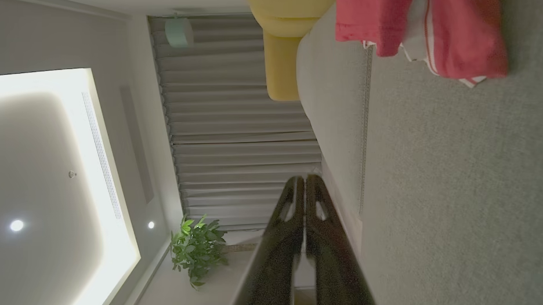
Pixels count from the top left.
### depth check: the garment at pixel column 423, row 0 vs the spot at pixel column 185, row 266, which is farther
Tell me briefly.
The spot at pixel column 185, row 266 is the more distant one.

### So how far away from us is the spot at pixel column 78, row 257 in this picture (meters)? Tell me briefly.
Estimated at 2.82 meters.

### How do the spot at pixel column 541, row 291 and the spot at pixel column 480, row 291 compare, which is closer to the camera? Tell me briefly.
The spot at pixel column 541, row 291 is the nearer one.

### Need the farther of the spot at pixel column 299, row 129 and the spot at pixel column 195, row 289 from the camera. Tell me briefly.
The spot at pixel column 299, row 129.

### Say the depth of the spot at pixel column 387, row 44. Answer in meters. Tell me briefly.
About 0.17 meters from the camera.

